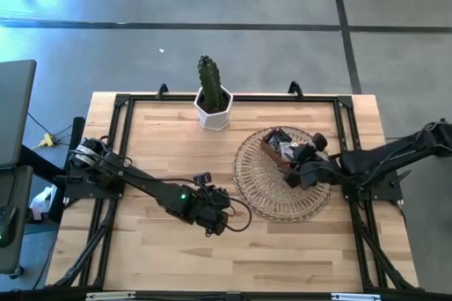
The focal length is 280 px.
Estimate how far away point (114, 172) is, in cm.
64.0
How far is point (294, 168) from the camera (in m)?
0.894
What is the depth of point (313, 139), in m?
0.889
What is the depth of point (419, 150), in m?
0.706
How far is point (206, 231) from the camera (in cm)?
83.3
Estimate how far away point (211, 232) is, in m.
0.825
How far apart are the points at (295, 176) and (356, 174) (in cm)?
18.1
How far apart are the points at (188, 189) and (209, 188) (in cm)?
16.0
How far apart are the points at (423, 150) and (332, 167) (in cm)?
21.8
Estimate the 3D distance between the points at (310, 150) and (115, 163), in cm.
53.9
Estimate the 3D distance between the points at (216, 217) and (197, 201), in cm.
6.8
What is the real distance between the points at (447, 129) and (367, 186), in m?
0.282
